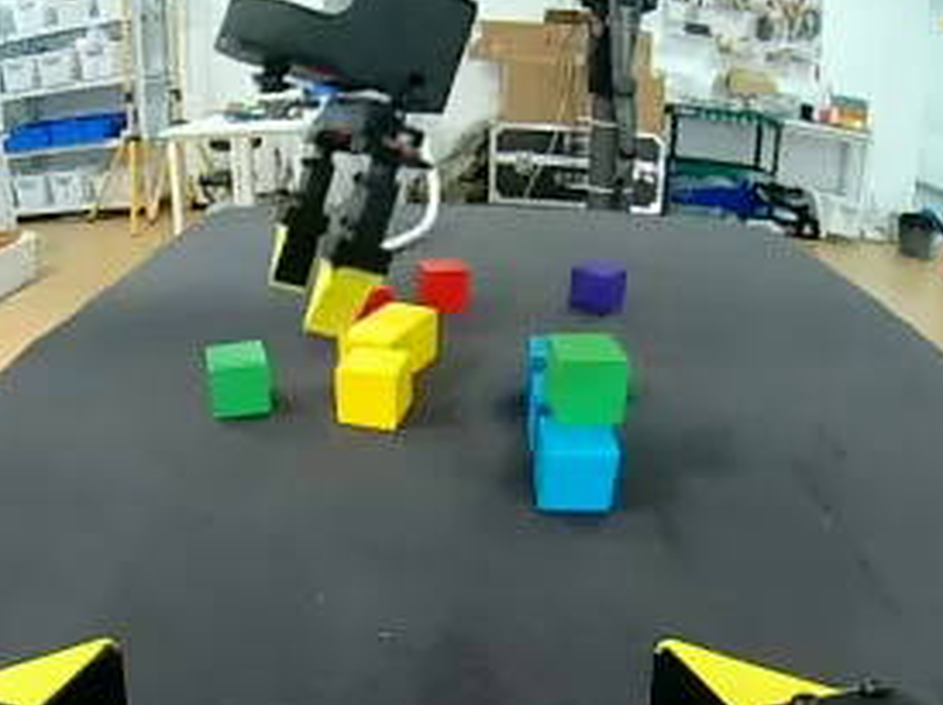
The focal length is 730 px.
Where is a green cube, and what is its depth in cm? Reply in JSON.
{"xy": [586, 369], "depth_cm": 28.8}
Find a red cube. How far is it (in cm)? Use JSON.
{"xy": [442, 283], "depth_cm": 50.4}
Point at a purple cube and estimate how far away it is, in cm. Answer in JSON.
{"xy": [593, 283], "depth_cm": 50.5}
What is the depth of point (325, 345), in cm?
45.4
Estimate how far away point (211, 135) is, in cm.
221.0
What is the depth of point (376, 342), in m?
0.38
